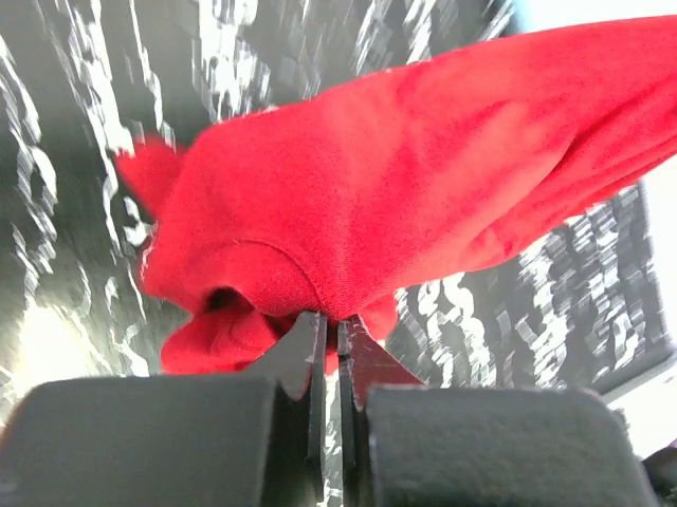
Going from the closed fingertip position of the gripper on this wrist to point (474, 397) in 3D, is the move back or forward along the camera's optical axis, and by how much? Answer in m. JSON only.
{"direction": "back", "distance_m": 0.115}

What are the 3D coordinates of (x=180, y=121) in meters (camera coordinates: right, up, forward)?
(-0.136, 0.116, 0.350)

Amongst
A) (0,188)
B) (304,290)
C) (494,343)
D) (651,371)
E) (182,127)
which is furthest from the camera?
(651,371)

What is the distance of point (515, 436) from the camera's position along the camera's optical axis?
31 mm

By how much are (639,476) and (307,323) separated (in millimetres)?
93

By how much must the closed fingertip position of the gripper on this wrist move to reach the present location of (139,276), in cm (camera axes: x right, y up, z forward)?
(-16.1, 0.4, 18.4)

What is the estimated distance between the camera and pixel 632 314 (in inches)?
24.02

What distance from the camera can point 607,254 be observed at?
0.588 metres

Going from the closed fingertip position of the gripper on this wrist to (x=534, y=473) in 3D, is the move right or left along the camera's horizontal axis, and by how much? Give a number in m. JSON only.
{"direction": "right", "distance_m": 0.016}

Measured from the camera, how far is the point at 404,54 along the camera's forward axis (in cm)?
44.8

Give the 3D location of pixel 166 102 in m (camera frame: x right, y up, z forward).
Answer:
(-0.146, 0.131, 0.346)

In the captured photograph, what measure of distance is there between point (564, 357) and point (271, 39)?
52.2 cm

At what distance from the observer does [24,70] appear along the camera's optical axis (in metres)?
0.305

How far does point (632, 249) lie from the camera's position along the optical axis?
24.13 inches

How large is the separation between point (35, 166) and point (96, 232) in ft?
0.209

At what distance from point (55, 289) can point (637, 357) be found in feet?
2.434

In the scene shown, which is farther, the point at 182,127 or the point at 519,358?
the point at 519,358

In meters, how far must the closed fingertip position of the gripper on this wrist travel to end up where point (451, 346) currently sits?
0.351

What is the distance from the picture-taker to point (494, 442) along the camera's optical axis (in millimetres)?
31

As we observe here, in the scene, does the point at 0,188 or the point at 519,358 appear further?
the point at 519,358

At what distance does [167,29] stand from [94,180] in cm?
14.4

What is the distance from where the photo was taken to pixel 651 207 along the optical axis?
0.636m

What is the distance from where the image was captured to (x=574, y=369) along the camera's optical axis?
554mm

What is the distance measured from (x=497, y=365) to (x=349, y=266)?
425mm

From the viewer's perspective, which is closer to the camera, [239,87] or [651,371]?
[239,87]

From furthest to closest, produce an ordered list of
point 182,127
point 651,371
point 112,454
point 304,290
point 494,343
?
point 651,371 > point 494,343 > point 182,127 > point 304,290 > point 112,454

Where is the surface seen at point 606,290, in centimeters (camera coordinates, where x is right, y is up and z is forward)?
(38.2, -4.8, 58.6)
